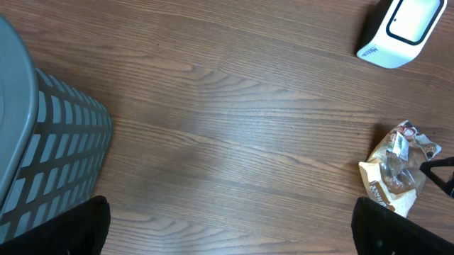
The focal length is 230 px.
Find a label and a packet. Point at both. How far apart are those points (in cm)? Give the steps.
Label: at (401, 142), depth ~ 43.4 cm
Packet: at (393, 176), depth ~ 43.2 cm
Offset in the image plane ~ 6.6 cm
Depth offset = 43.4 - 43.2 = 0.2 cm
Distance = sqrt(offset in the image plane**2 + depth offset**2) = sqrt(6.6**2 + 0.2**2) = 6.6 cm
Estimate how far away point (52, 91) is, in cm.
20.5
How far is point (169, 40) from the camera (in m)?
0.423
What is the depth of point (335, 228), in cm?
44.8
